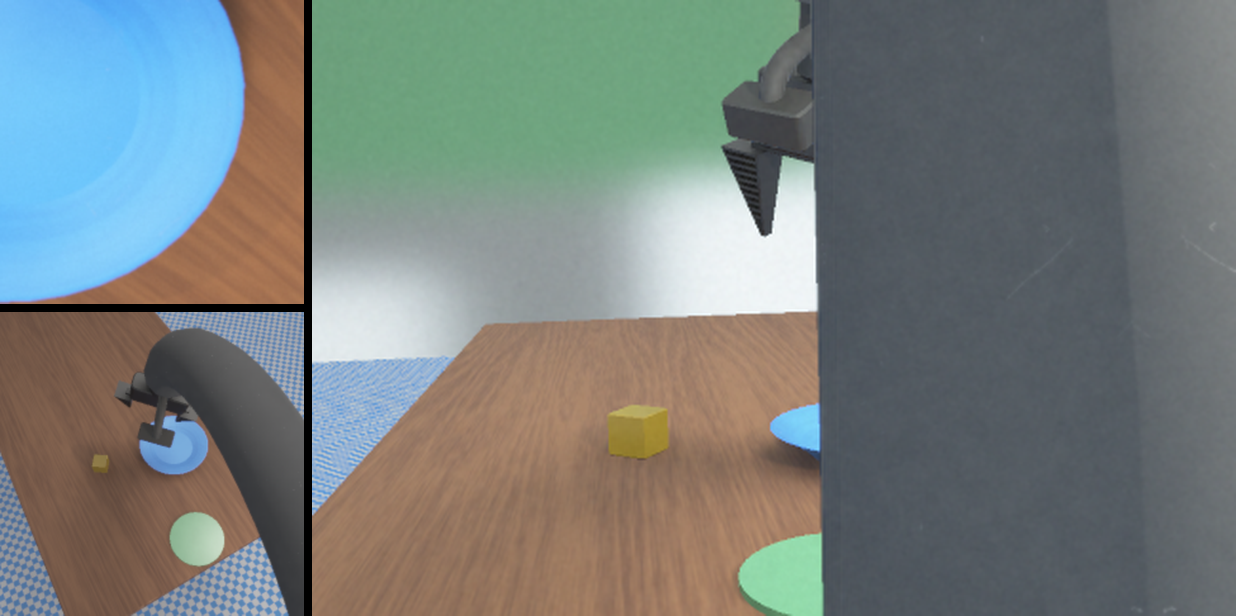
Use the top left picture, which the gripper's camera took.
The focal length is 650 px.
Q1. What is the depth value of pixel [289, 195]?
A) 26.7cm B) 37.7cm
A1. A

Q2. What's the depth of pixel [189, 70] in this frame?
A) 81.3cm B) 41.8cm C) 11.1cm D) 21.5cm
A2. D

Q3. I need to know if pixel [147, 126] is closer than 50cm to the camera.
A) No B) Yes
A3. B

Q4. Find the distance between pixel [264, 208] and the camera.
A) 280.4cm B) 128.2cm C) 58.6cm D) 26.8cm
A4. D

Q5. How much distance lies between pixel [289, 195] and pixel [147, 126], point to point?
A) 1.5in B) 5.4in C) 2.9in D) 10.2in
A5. C

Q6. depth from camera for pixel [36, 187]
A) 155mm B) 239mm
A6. B

